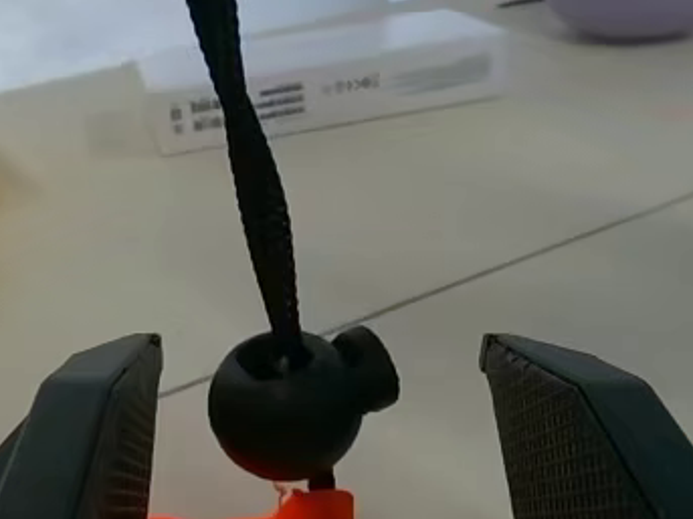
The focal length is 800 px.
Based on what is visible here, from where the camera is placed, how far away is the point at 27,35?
0.749m

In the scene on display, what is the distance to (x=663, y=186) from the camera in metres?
0.334

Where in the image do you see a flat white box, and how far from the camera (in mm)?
(332, 79), 413 mm

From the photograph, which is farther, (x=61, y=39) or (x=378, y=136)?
(x=61, y=39)

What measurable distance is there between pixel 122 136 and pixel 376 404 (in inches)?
14.30

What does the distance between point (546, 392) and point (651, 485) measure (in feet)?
0.067

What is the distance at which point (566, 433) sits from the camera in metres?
0.083

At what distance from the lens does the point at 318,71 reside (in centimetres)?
40.9

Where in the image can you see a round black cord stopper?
[300,402]

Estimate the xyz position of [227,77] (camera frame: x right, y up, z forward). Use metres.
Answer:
(-0.014, 0.021, 0.091)

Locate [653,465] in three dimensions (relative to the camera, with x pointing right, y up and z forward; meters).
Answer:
(0.026, -0.018, 0.071)

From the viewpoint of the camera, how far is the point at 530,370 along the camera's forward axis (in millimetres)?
95

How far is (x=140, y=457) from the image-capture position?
3.84 inches

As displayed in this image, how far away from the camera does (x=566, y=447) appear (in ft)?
0.271

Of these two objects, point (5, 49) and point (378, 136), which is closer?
point (378, 136)

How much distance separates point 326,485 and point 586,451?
4.2 centimetres

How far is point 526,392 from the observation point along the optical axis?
3.80 inches
